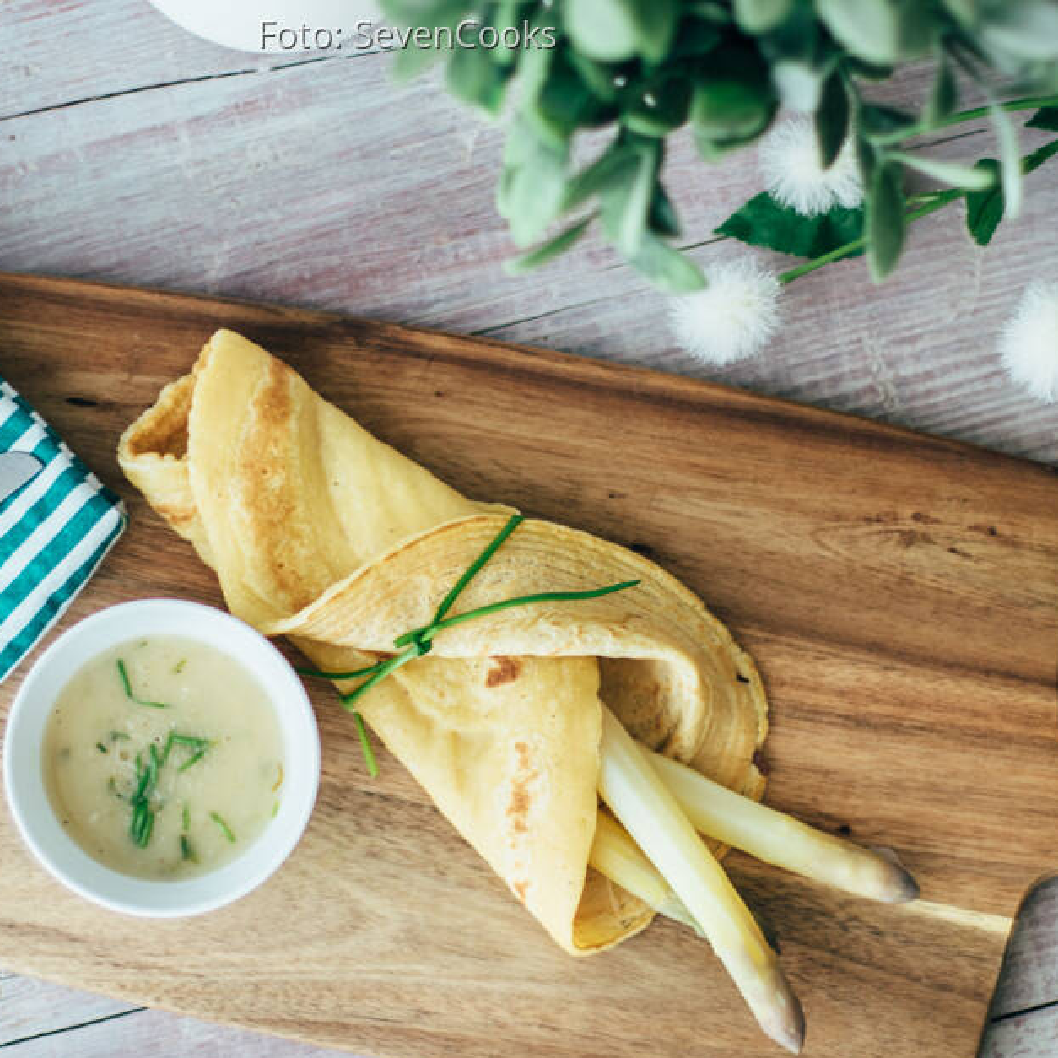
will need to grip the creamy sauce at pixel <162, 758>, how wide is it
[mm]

67 millimetres.

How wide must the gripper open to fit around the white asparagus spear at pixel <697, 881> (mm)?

14 millimetres.

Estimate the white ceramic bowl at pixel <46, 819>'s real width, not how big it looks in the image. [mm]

85 millimetres.

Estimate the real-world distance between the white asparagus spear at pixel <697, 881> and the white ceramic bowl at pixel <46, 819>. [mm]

180 millimetres.

